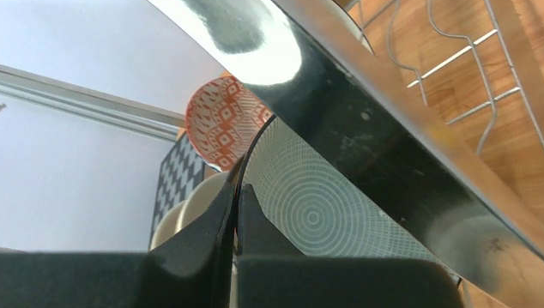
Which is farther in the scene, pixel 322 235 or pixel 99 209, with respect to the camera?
pixel 99 209

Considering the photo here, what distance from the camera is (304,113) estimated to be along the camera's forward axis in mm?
71

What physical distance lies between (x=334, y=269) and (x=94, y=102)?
1.538 feet

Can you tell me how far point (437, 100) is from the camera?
289mm

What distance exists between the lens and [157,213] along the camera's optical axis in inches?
34.44

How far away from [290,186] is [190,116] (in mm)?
227

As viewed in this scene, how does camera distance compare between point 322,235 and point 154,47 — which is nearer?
point 322,235

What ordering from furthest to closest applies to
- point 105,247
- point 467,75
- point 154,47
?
point 105,247 → point 154,47 → point 467,75

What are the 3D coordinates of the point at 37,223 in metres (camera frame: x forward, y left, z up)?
(0.788, 0.518, -0.153)

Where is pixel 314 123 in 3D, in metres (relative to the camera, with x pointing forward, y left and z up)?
(0.072, -0.008, 0.006)

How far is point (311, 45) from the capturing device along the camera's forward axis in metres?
0.062

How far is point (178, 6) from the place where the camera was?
6.6 centimetres

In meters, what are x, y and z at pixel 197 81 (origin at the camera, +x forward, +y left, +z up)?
(0.814, 0.167, 0.162)

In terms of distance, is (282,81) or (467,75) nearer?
(282,81)

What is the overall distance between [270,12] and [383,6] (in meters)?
0.352

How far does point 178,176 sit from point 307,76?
30.01 inches

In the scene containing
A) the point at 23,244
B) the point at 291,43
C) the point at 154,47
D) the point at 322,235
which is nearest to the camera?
the point at 291,43

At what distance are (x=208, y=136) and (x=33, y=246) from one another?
2.038 feet

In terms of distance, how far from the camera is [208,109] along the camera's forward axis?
15.52 inches

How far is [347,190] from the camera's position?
166 mm

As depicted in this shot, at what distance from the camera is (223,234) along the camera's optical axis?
0.299 feet

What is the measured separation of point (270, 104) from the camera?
0.073m

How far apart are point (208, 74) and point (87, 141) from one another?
37.6 centimetres
